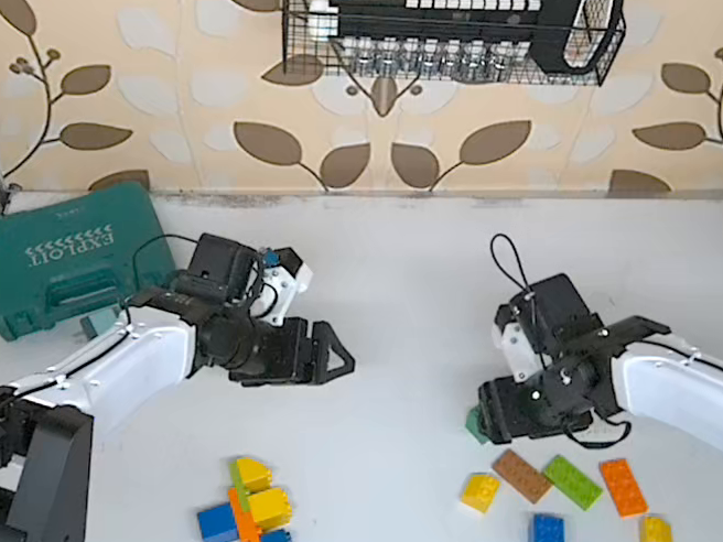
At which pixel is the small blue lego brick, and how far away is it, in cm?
(218, 526), 88.7 cm
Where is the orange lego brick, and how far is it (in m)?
(251, 534), 0.874 m
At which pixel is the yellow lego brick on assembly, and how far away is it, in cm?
(271, 508), 89.6 cm
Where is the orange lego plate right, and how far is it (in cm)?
(628, 497), 92.2 cm
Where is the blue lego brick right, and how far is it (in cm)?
(545, 532), 86.8 cm
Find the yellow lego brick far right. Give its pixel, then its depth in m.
(656, 534), 0.872 m
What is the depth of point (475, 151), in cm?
120.6
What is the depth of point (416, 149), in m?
1.196
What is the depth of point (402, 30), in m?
0.856
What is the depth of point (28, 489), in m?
0.488
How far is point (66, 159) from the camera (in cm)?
121.2
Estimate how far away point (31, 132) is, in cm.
118.4
